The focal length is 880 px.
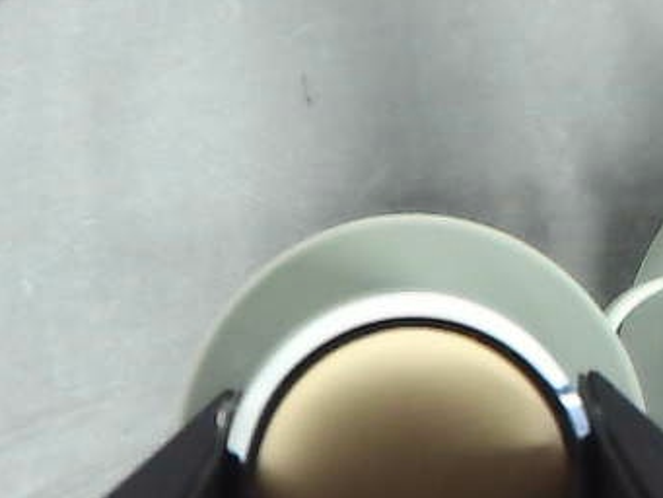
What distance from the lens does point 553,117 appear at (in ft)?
1.371

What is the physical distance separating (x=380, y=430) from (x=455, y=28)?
355mm

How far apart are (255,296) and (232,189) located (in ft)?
0.974

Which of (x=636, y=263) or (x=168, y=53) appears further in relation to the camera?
(x=168, y=53)

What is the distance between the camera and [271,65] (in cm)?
43.5

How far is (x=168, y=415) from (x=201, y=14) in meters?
0.193

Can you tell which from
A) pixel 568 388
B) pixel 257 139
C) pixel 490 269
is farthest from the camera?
pixel 257 139

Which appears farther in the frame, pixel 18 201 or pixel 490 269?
pixel 18 201

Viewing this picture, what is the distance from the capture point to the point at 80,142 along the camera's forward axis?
1.428ft

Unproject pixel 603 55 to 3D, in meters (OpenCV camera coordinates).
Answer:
(0.134, -0.096, 0.421)

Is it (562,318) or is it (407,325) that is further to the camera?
(562,318)

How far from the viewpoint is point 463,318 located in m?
0.107

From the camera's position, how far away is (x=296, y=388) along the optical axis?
0.350ft

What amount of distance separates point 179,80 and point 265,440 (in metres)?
0.353

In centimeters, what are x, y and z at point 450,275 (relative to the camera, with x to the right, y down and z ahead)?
(1.7, 0.4, 12.5)

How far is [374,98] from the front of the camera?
0.427m

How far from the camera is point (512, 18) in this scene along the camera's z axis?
429 mm

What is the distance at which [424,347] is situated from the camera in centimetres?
10.5

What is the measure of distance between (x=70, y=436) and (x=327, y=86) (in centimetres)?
19.7

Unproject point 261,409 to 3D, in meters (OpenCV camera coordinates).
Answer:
(-0.008, 0.019, 0.108)

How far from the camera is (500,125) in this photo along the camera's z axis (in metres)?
0.420

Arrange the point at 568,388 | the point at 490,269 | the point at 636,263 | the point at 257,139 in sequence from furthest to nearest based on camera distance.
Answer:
the point at 257,139, the point at 636,263, the point at 490,269, the point at 568,388
